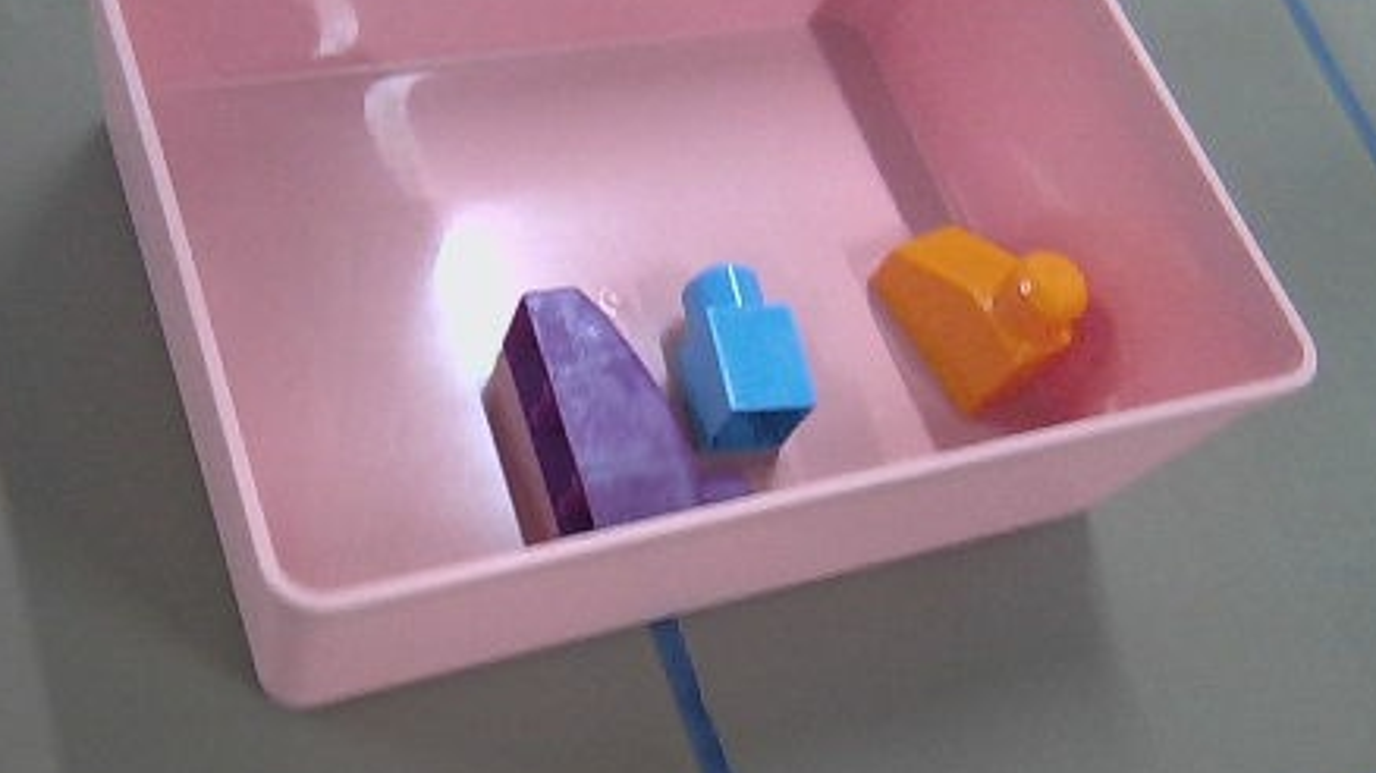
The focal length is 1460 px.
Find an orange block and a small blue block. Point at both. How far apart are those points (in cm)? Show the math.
Orange block: pixel (988, 312), depth: about 49.6 cm
Small blue block: pixel (742, 359), depth: about 47.4 cm
Offset across the image: about 8.9 cm
Depth offset = 49.6 - 47.4 = 2.2 cm
Distance = sqrt(offset across the image^2 + depth offset^2) = sqrt(8.9^2 + 2.2^2) = 9.2 cm
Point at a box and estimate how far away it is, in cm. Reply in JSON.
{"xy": [447, 61], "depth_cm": 53.4}
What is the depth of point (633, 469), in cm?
44.6
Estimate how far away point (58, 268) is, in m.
0.47
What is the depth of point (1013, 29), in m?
0.52
